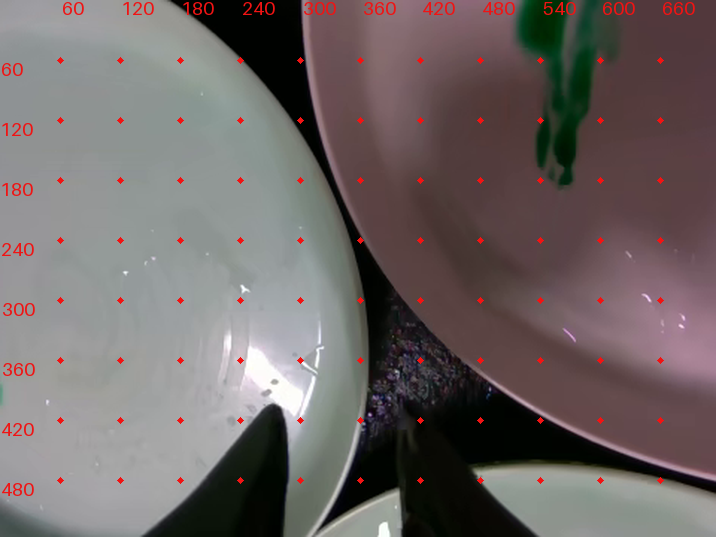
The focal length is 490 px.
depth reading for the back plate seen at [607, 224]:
11 cm
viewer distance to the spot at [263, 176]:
12 cm
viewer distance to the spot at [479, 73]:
11 cm
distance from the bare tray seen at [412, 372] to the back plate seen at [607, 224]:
6 cm
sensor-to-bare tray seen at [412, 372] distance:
13 cm
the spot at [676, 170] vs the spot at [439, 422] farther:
The spot at [439, 422]
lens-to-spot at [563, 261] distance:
12 cm
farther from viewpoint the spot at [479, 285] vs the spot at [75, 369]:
The spot at [75, 369]
